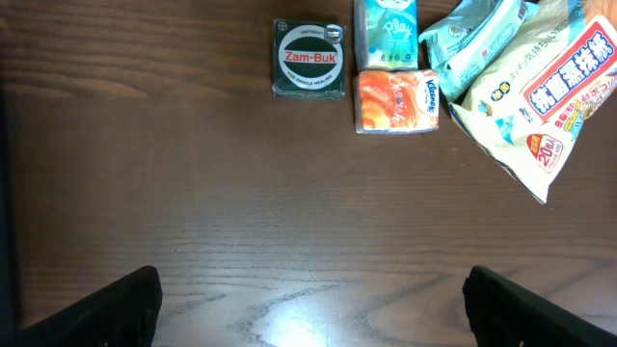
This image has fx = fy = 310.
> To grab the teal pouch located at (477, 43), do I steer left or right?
right
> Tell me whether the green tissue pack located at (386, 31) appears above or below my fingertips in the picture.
Above.
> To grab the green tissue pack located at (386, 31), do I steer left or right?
right
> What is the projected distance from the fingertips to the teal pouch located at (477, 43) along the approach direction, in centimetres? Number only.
22.6
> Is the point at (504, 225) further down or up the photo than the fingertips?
Up.
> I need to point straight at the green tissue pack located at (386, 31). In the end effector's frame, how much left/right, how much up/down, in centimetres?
6.5 to the right and 6.5 up
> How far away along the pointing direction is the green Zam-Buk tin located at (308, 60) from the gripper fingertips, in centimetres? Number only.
21.6
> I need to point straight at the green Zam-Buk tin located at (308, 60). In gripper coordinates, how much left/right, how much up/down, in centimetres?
0.2 to the left and 4.2 up
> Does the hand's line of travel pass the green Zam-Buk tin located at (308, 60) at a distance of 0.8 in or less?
No.
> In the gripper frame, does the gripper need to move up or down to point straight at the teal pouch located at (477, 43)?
up
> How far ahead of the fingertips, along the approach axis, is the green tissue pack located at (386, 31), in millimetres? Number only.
225
